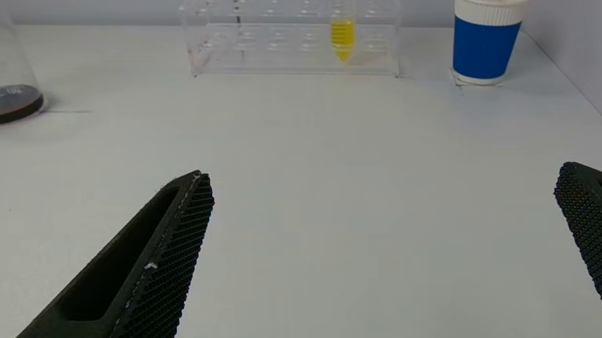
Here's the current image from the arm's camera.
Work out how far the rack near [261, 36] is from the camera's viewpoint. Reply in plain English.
The z-distance from the camera to the rack near [261, 36] is 0.566 m.
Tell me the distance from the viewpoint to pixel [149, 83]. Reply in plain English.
The z-distance from the camera to pixel [149, 83] is 0.531 m.
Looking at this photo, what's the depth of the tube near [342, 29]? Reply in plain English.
The image puts the tube near [342, 29] at a depth of 0.509 m.
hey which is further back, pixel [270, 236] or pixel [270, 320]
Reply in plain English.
Of pixel [270, 236] and pixel [270, 320], the more distant from the viewpoint is pixel [270, 236].
